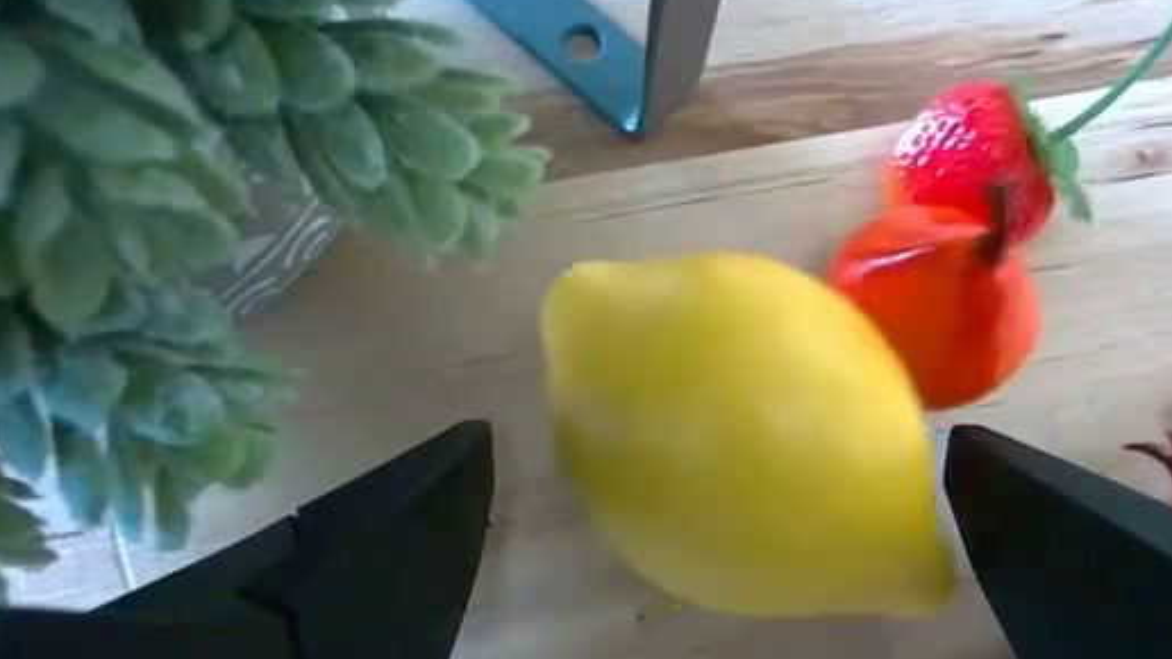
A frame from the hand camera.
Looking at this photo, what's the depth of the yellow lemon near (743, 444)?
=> Roughly 89 millimeters from the viewpoint.
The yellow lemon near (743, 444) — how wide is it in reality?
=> Something like 49 millimeters.
